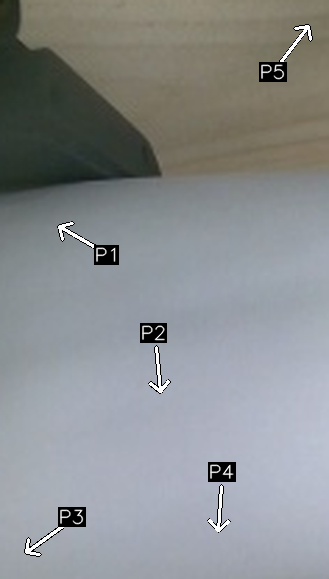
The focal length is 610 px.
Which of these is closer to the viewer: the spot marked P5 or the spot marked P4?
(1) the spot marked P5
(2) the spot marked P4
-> (2)
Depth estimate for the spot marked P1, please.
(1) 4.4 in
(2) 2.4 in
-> (2)
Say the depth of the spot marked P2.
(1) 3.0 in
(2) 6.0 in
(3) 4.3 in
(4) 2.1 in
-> (4)
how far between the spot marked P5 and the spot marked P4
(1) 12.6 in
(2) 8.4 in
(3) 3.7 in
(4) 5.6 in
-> (4)
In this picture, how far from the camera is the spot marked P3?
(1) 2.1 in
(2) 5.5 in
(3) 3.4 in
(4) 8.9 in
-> (1)
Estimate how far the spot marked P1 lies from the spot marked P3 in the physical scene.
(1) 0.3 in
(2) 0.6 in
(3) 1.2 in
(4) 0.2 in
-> (3)
